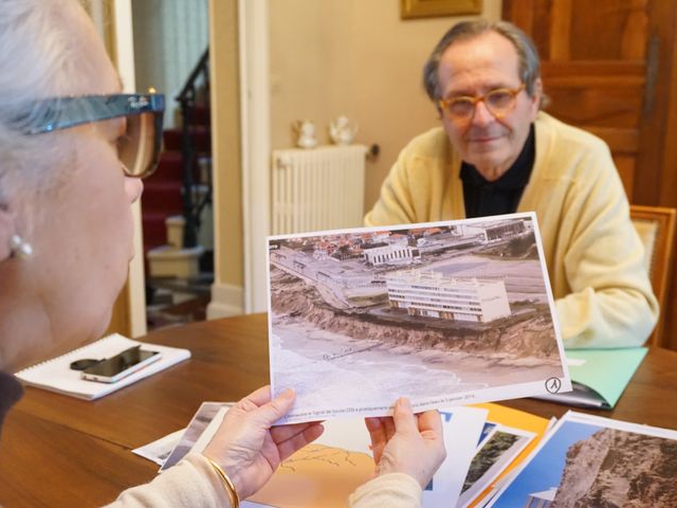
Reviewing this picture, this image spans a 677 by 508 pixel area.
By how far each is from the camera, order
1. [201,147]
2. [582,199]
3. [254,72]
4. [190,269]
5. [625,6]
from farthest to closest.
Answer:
[201,147] > [190,269] > [254,72] > [625,6] > [582,199]

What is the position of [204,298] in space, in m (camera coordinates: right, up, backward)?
(-0.81, -0.27, -4.08)

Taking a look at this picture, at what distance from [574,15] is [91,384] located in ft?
7.54

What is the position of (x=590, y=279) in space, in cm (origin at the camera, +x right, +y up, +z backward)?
(54, -6, -144)

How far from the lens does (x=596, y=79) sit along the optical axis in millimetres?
2620

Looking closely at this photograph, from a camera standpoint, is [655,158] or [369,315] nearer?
[369,315]

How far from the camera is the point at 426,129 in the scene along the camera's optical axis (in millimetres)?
3484

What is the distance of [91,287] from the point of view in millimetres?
667

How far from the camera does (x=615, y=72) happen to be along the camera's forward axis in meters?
2.59

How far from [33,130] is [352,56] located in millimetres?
3318

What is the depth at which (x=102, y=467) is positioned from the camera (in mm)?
874

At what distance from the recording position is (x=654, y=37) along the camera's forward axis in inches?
98.7

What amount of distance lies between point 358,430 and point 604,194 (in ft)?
2.92

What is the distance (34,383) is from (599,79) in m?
2.31

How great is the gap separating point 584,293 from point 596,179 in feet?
1.07

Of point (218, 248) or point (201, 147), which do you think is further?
point (201, 147)

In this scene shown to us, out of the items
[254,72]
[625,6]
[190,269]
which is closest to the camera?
[625,6]

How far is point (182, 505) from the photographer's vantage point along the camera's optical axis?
74 centimetres

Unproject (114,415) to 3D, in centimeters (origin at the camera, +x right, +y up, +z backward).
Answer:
(-34, -24, -102)

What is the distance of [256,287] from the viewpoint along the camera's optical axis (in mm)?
3452

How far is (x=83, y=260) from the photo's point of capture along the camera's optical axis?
647mm

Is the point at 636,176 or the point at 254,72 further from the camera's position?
the point at 254,72

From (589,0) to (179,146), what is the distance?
12.6 ft
